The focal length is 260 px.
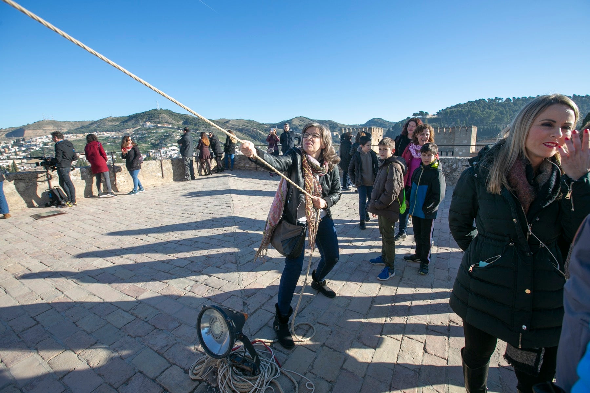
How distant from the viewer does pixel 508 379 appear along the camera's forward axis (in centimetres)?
215

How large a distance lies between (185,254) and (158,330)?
1.86 m

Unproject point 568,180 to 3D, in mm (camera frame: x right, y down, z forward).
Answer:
(1540, -88, 1493)

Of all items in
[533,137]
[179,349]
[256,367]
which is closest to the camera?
[533,137]

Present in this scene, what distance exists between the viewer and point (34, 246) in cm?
506

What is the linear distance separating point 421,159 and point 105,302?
4798 mm

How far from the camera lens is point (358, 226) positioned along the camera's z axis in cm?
588

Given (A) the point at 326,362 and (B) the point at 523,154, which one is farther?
(A) the point at 326,362

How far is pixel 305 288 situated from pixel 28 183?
909 cm

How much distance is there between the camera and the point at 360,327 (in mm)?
2754

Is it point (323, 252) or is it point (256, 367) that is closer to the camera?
point (256, 367)

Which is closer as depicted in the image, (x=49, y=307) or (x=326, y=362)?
(x=326, y=362)

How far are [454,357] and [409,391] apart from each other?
615 millimetres

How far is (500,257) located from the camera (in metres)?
1.63

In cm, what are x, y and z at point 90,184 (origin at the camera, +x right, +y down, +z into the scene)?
(-712, -42, 923)

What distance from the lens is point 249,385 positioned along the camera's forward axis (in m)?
2.01

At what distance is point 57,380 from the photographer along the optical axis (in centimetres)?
221

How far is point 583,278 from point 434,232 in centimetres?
497

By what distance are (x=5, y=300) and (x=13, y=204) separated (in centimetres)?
613

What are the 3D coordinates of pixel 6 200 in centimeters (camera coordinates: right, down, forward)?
(-765, 11, 702)

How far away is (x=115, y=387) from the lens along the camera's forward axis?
2135 millimetres

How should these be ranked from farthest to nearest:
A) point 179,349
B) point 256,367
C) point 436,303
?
point 436,303 → point 179,349 → point 256,367

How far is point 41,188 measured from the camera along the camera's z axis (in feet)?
26.1
